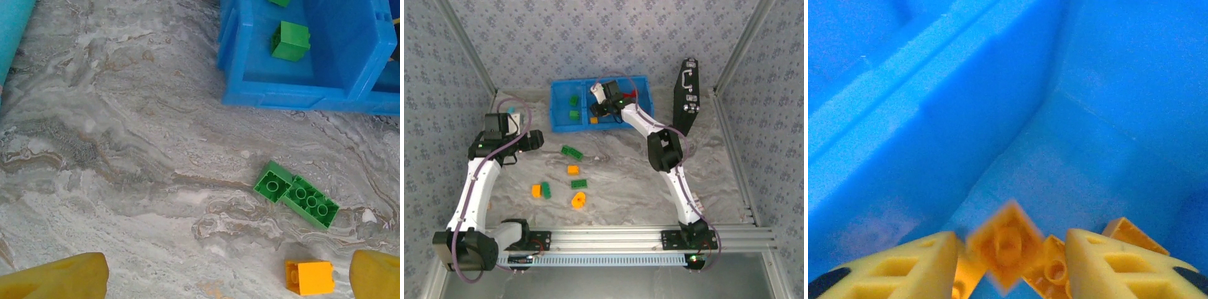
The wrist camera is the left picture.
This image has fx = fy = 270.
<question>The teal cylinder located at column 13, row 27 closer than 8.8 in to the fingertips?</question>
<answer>no</answer>
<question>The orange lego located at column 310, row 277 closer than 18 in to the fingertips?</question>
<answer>yes</answer>
